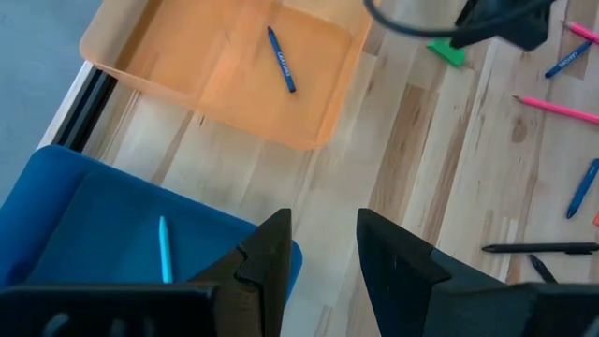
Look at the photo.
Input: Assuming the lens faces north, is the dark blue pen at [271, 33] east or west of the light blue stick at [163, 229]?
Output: east
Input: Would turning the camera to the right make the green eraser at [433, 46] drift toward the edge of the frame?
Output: no
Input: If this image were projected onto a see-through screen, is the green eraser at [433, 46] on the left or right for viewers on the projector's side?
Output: right
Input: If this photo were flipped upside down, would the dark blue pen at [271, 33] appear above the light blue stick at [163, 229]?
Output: no
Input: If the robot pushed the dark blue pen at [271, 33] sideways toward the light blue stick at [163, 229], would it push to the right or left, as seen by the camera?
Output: left
